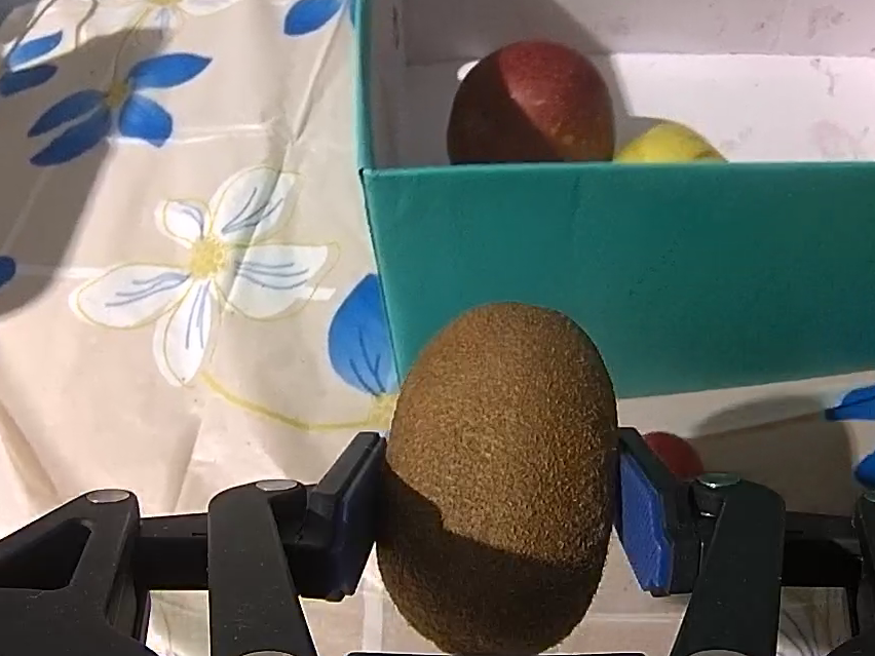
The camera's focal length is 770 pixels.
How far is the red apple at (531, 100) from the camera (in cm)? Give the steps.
Real size ≈ 6.0 cm
Edge pixels: (452, 103), (611, 99)
Apparent size = √((611 - 452)² + (103 - 99)²) = 159 px
Distance from the camera = focal length · real size / apparent size = 770 · 6.0 / 159 = 29.1 cm
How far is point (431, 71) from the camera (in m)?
0.38
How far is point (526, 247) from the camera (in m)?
0.19
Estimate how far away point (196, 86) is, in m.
0.38
